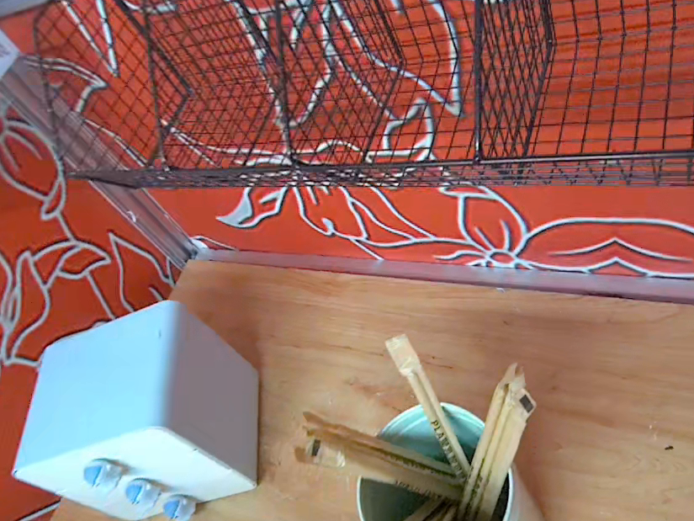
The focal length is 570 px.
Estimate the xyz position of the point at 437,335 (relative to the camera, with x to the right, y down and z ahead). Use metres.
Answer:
(0.098, 0.078, 0.608)

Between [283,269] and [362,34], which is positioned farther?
[283,269]

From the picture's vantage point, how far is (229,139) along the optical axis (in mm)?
655

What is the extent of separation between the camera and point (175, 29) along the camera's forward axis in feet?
1.83

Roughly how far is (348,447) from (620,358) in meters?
0.29

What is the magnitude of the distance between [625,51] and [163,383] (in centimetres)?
44.1

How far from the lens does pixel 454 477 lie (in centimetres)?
40.5

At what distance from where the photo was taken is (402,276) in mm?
694

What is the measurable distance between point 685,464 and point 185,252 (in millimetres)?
716

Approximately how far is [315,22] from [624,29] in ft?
0.77

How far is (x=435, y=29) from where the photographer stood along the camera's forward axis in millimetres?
450

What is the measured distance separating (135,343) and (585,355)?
42.8cm

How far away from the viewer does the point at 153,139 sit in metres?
0.71

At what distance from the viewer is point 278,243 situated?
79.5cm

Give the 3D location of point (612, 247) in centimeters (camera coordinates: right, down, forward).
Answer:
(25.9, -0.9, 54.8)

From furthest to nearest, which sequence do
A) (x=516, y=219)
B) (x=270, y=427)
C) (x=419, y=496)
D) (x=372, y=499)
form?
(x=270, y=427) → (x=516, y=219) → (x=419, y=496) → (x=372, y=499)

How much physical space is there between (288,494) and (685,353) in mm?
398

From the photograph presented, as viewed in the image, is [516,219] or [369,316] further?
[369,316]

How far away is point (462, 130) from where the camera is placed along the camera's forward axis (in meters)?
0.51

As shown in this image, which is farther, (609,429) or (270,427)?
(270,427)

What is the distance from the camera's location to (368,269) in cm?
72.3

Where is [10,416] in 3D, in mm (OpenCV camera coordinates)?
(-421, 184, 703)

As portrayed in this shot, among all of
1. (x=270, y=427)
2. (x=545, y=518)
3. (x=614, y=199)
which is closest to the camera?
(x=545, y=518)
